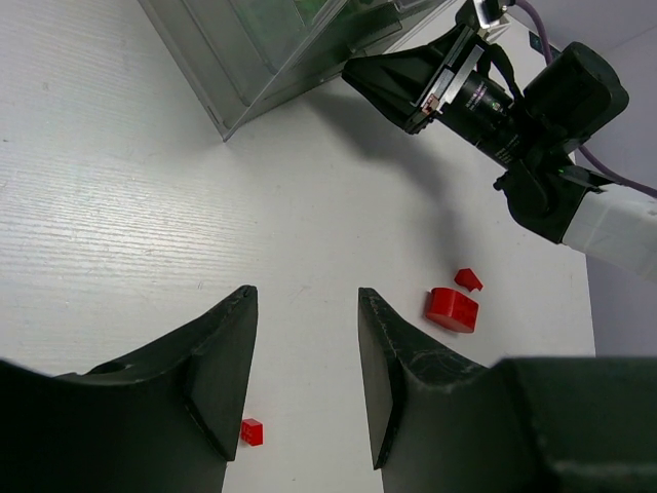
The point at <278, 302> sits 38 cm from the camera.
From the camera's viewpoint, the closer of the point at <162, 172> and the point at <32, 451> is the point at <32, 451>.
Depth-wise, of the point at <145, 381> and the point at <652, 238>, the nearer is the point at <145, 381>.
Seen from the camera, of the point at <616, 65> and the point at <517, 306> the further one is the point at <616, 65>.
The distance separating the point at <652, 238> and the point at <517, 306> is roughly 26 cm.
